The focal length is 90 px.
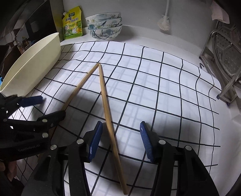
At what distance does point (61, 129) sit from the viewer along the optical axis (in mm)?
120

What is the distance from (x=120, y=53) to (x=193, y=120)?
0.211 meters

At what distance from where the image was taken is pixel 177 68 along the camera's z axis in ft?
0.544

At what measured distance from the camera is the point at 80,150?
0.066m

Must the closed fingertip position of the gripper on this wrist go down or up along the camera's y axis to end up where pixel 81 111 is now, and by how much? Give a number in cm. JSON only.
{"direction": "up", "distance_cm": 2.3}

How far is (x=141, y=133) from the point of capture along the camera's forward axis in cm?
11.0

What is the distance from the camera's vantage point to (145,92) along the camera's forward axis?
0.504 feet

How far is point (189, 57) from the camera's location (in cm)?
23.5

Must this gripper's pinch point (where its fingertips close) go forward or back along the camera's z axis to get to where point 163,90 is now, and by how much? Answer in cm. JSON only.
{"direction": "forward", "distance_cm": 2.6}

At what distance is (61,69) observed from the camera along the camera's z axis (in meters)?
0.192

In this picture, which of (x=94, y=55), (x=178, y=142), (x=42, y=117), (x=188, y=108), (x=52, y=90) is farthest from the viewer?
(x=94, y=55)

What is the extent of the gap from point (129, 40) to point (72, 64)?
21.1 centimetres

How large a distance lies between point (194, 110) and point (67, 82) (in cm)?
26.0

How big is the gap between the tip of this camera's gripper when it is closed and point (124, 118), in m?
0.015

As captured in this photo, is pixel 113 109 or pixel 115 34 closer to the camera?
pixel 113 109

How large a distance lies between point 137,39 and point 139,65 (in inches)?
7.16

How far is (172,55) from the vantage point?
0.164 metres

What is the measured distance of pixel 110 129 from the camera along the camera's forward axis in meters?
0.121

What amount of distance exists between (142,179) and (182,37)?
0.437 metres

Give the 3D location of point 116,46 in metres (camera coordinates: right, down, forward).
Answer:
(-0.011, -0.138, 0.199)

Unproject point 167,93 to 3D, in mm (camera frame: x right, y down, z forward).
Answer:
(83, -16, 151)

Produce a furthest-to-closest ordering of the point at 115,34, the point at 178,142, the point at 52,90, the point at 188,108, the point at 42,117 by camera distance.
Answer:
the point at 115,34, the point at 52,90, the point at 188,108, the point at 178,142, the point at 42,117

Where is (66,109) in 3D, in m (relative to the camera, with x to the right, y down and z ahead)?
(-0.094, 0.011, 0.138)

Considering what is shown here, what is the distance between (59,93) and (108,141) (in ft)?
0.429

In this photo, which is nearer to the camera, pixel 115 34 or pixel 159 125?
pixel 159 125

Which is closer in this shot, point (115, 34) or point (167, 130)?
point (167, 130)

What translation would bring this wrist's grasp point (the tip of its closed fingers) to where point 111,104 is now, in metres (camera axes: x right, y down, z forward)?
(-0.016, -0.034, 0.013)
